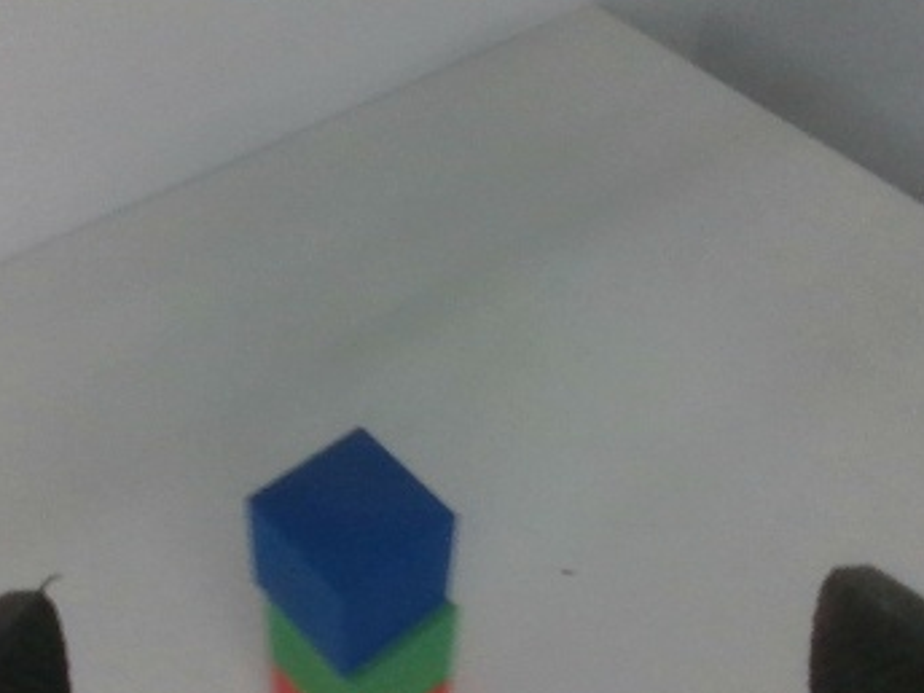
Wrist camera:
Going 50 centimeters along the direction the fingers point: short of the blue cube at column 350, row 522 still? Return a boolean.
false

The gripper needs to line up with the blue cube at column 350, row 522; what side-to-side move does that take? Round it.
My estimate is 2 centimeters to the left.

